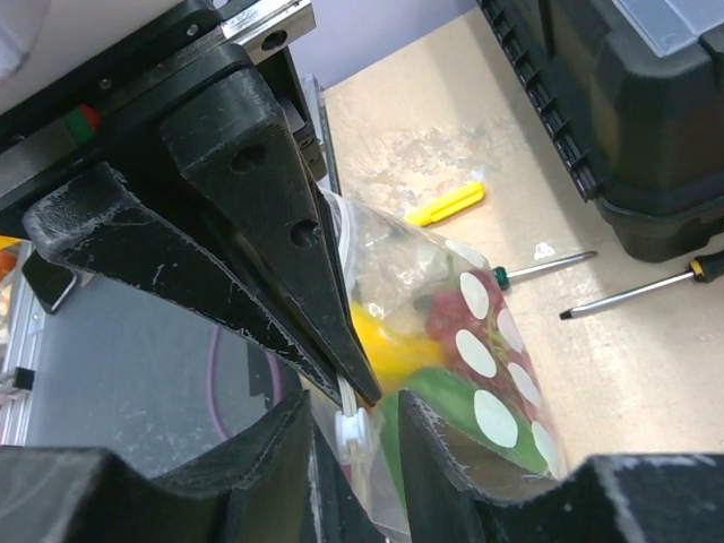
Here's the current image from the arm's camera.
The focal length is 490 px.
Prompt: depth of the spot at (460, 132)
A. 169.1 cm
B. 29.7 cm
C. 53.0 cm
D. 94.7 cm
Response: C.

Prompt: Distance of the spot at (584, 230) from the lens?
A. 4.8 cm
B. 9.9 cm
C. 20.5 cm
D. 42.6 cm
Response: D.

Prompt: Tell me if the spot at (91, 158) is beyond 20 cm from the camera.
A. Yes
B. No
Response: B.

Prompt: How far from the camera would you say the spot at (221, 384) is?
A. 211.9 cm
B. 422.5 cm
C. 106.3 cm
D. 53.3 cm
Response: D.

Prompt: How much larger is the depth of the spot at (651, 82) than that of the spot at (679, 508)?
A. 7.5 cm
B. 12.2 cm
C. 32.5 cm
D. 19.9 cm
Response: D.

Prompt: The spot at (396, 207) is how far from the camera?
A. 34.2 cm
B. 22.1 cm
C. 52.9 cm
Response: C.

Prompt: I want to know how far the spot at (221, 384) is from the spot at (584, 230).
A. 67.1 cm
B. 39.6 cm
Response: B.

